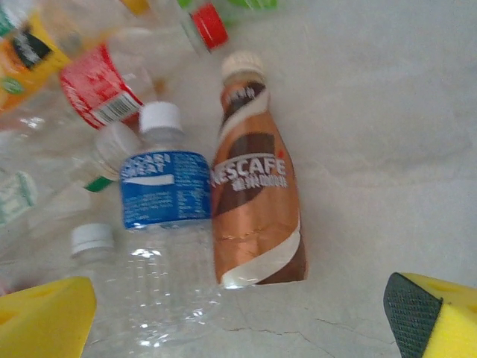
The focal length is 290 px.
Before grasping, the arm should get the blue-labelled bottle at (163, 190) into the image centre. Should the camera yaw right or left? Answer: left
To centre the blue-labelled bottle at (163, 190) in a zoomed-in view, which direction should the image itself be dragged, left or right? Answer: right
